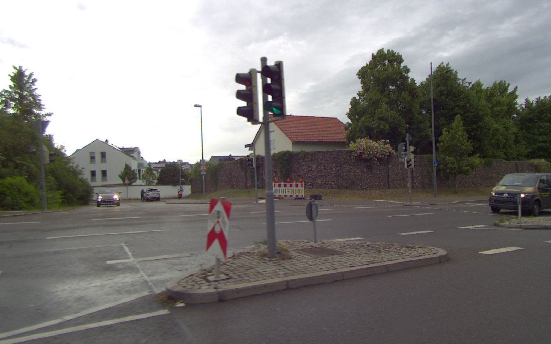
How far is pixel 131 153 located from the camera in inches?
2479

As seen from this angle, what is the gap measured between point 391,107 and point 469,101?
29.7 feet

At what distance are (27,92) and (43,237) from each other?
1591 inches

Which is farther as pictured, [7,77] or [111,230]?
[7,77]

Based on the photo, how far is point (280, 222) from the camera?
37.4 feet

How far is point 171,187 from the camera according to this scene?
5535 cm

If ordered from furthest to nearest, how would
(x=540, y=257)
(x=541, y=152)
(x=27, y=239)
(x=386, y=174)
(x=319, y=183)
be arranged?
1. (x=541, y=152)
2. (x=386, y=174)
3. (x=319, y=183)
4. (x=27, y=239)
5. (x=540, y=257)

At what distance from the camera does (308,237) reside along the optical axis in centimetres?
807

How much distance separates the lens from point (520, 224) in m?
11.6

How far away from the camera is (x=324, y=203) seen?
64.0 ft

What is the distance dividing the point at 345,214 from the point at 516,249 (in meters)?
6.91

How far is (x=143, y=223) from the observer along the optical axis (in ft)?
35.3

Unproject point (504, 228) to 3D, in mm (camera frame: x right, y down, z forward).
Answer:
(7174, 1692, 10947)

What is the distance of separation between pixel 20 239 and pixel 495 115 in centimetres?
4927

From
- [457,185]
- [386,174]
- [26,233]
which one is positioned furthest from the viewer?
[457,185]

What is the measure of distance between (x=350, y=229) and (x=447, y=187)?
2454 cm

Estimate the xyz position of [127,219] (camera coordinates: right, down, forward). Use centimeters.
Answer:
(-495, 153, 1159)

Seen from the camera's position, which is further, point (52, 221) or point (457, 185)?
point (457, 185)

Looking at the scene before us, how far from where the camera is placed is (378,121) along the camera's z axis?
32324 mm

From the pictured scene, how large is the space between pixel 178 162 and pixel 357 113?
2634cm

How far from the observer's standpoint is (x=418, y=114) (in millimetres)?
34791

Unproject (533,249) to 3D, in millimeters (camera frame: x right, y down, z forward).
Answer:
(5550, 1608, 7495)

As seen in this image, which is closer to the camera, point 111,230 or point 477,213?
point 111,230
